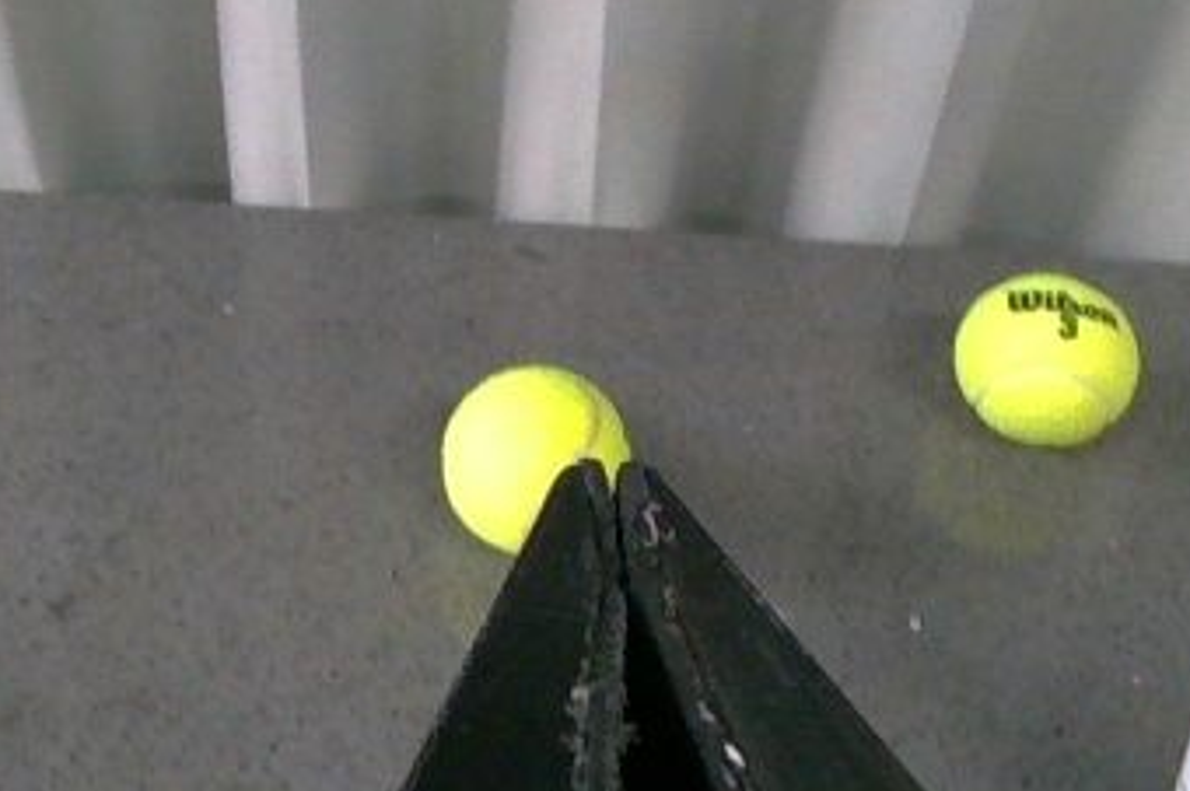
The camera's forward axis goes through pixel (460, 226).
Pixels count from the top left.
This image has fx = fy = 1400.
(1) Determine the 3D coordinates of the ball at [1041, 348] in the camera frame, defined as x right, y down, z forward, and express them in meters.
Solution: [0.225, 0.047, 0.538]
